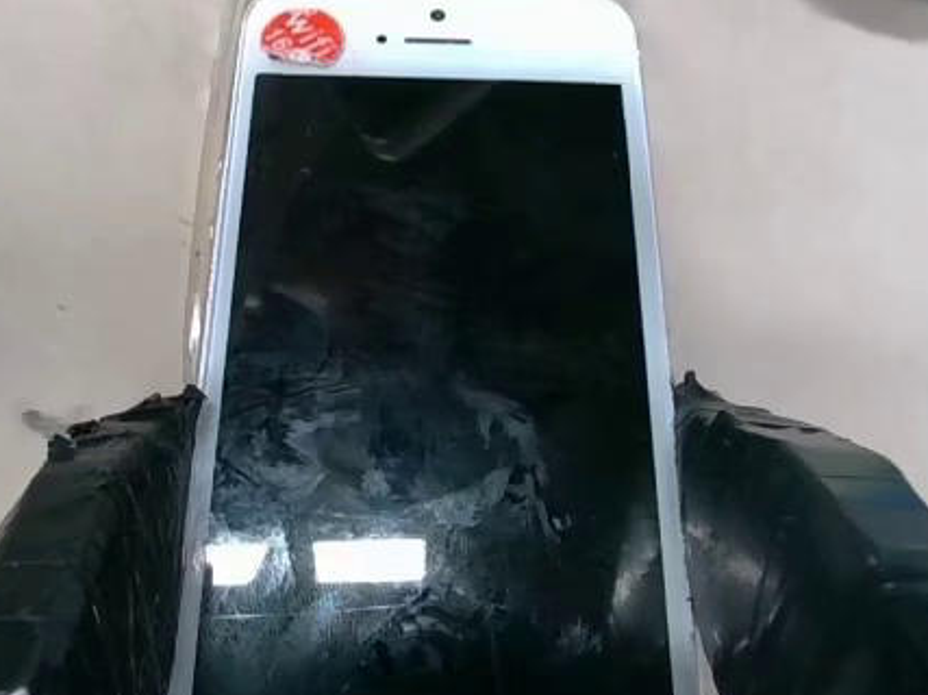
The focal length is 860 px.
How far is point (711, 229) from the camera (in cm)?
12.4
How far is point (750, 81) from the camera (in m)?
0.132
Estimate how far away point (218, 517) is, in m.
0.092
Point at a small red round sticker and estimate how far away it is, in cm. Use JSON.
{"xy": [305, 35], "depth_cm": 11.3}
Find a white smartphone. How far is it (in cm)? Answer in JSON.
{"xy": [435, 683], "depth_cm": 8.6}
